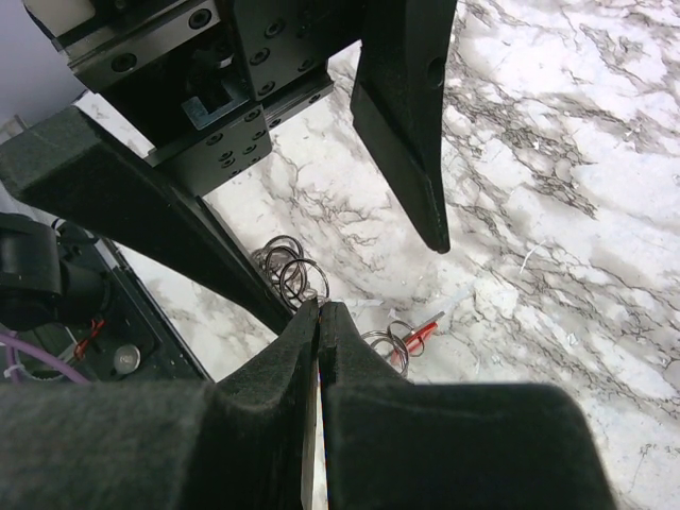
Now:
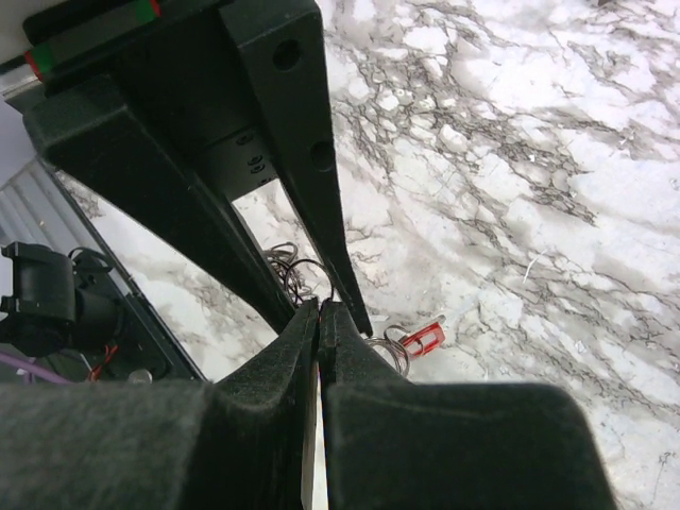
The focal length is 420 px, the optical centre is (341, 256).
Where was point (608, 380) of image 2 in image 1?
[597, 373]
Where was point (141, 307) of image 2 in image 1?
[129, 281]
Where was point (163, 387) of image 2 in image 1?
on the gripper
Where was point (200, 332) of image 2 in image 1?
[190, 309]
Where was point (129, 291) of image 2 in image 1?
[116, 264]
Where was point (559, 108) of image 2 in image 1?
[567, 95]
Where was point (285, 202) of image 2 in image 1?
[280, 177]
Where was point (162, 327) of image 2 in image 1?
[150, 303]
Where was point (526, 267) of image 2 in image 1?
[523, 257]
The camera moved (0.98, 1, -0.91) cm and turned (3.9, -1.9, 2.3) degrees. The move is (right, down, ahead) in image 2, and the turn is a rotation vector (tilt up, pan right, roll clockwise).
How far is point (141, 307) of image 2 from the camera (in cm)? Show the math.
In image 1: (129, 281)
Lens distortion: small
Without the rotation = (129, 281) rotated by (-3.9, 1.9, -2.3) degrees = (147, 317)
Parallax in y = 317 - 307 = 10 px
Pixels from centre = 317 - 256 = 61 px
Depth = (focal length * move down - pixels from centre * move ahead) / parallax = (420 * 1 - 61 * (-0.91)) / 10 = (420 - (-55.51)) / 10 = 475.51 / 10 = 47.6 cm
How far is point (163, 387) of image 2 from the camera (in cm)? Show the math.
In image 1: it moves with the camera, so can't triangulate
Estimated depth: about 3.4 cm
